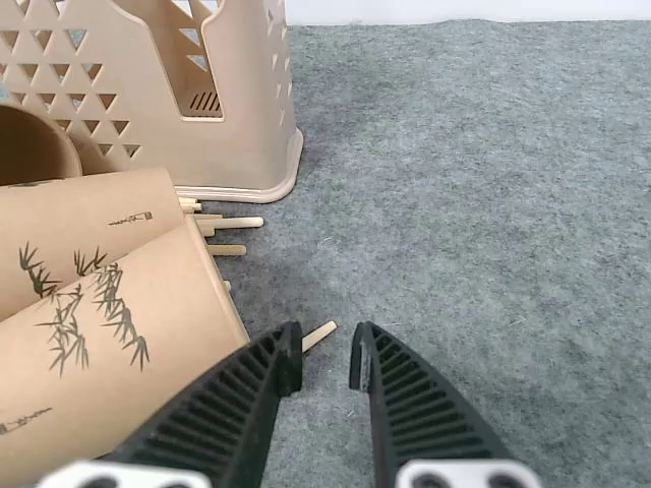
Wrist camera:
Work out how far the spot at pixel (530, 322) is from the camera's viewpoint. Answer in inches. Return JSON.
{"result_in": 8.4}
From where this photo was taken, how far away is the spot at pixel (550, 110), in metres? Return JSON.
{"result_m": 0.316}
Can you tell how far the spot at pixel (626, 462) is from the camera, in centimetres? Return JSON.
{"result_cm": 17.3}
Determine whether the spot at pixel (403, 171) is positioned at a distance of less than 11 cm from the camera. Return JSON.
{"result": false}
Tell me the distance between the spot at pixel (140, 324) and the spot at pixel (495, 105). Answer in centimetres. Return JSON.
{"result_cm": 27.7}
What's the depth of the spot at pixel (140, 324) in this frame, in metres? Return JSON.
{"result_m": 0.143}
